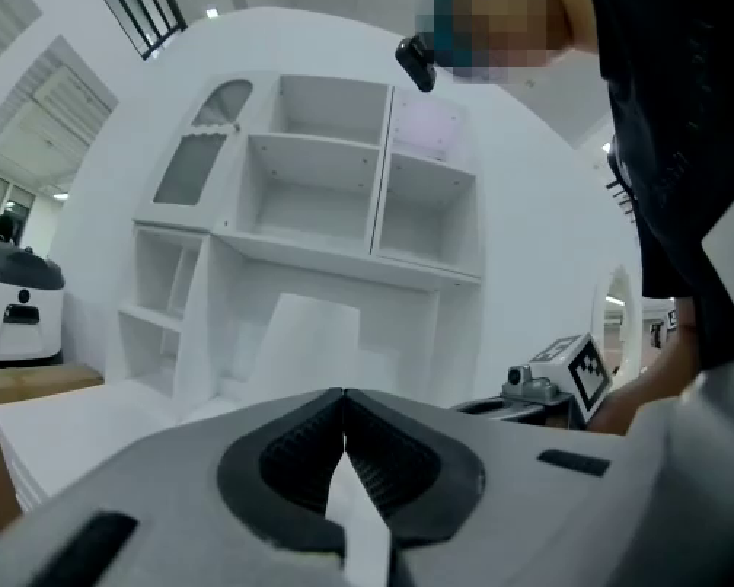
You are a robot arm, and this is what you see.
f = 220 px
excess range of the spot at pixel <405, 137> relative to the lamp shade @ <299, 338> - 56.2 cm
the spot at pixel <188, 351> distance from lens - 44.0 cm
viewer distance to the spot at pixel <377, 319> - 74.0 cm
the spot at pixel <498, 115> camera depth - 96.3 cm
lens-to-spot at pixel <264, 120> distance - 55.1 cm
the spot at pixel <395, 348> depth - 74.0 cm
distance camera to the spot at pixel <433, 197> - 71.7 cm
